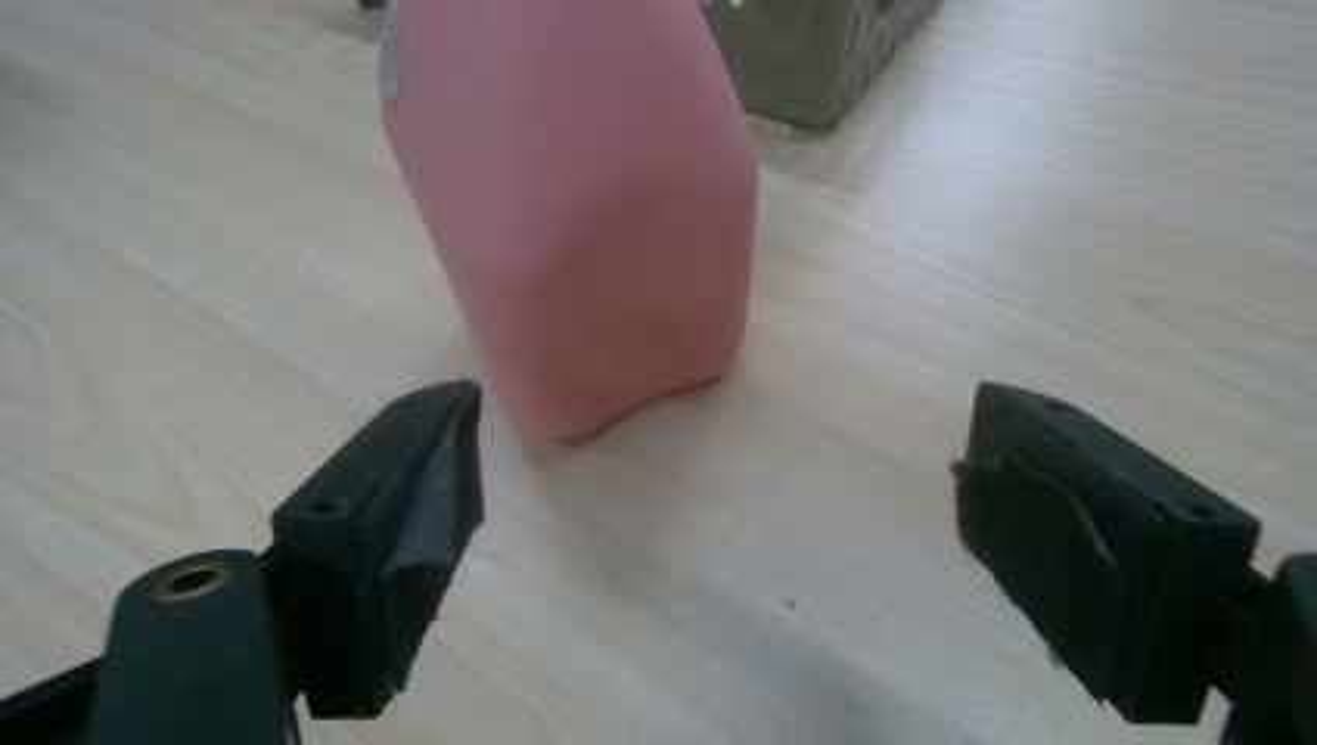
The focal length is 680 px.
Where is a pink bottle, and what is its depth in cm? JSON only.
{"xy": [563, 119], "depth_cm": 11.1}
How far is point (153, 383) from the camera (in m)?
0.196
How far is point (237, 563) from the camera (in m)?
0.064
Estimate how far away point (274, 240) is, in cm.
23.3
